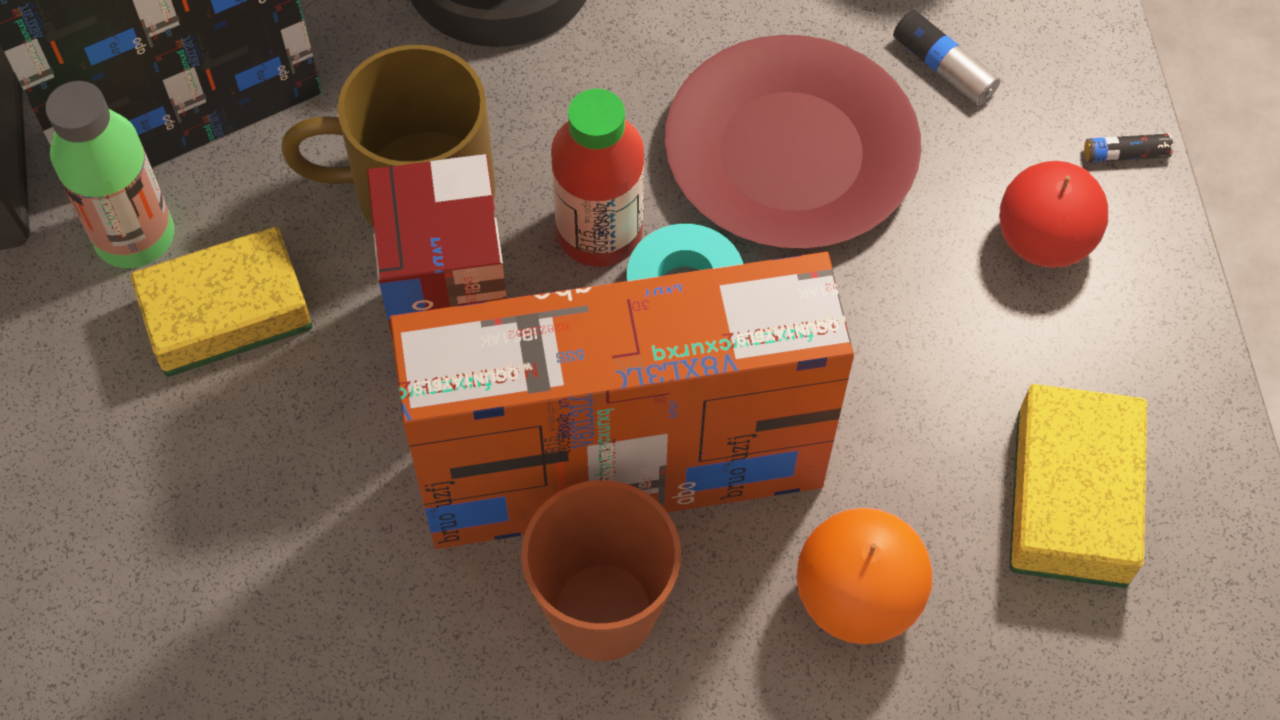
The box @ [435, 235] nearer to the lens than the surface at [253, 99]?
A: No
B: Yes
B

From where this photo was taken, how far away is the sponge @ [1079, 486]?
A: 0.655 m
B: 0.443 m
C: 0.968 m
C

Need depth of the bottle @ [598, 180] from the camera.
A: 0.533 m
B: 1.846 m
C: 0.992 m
C

